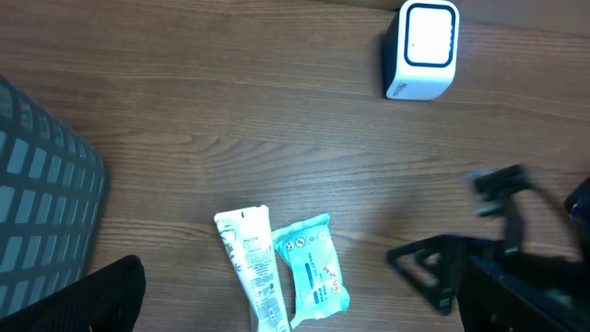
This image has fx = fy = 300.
- How far forward, along the gripper's axis, is the teal packet located at 304,245 from the tips of the jaws? Reply in plain English.
- The forward offset of the teal packet located at 304,245 from the gripper's fingertips along the gripper's axis is 233 millimetres.
- What is the lateral distance, with direction, from the gripper tips to the teal packet located at 304,245? Reply in plain English.
- The left-right offset of the teal packet located at 304,245 with respect to the end effector is 10 millimetres to the right.
- Work out how far the grey plastic basket located at 53,179 is from the camera's viewpoint. Reply in plain English.
- Looking through the camera, the grey plastic basket located at 53,179 is about 266 millimetres away.
- Measure the sideways offset of the grey plastic basket located at 53,179 from the jaws. Reply in plain English.
- The left/right displacement of the grey plastic basket located at 53,179 relative to the tool tip is 218 millimetres to the left.
